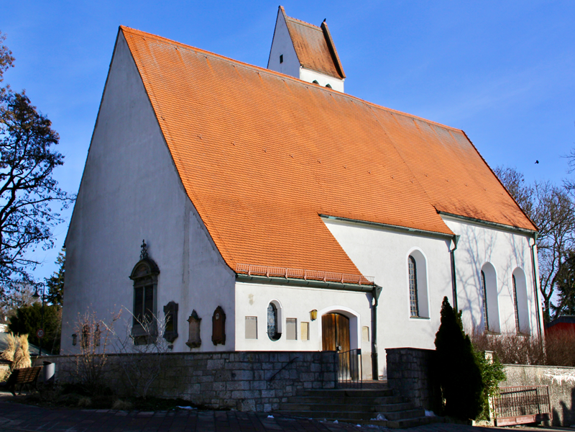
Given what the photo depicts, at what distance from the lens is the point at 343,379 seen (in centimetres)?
1378

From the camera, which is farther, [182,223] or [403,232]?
[403,232]

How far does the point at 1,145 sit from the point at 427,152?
16.2 m

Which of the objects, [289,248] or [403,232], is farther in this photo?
[403,232]

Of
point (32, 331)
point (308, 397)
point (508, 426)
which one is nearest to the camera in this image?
point (308, 397)

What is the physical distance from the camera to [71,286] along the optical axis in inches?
768

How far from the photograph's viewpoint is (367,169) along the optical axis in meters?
19.8

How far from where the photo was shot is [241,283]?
42.2 ft

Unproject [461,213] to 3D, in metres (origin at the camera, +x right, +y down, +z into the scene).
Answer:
(5.90, -0.09, 20.58)

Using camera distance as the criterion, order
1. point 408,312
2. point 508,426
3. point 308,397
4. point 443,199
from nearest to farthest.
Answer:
point 308,397
point 508,426
point 408,312
point 443,199

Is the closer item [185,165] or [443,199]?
[185,165]

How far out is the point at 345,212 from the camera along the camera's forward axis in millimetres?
16957

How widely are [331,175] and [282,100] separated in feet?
12.3

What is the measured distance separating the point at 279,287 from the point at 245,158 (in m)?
4.68

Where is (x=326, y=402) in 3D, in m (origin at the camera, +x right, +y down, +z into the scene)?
(0.72, 3.42, 11.13)

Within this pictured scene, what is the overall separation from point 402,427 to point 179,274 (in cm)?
649

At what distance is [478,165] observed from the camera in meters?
25.7

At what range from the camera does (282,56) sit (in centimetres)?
2967

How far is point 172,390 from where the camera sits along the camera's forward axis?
11.8m

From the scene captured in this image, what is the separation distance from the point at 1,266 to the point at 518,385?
17.9 meters

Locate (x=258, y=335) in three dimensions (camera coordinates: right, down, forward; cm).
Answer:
(-62, 255, 1296)

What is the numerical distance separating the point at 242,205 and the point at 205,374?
194 inches

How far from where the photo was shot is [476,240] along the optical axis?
2070cm
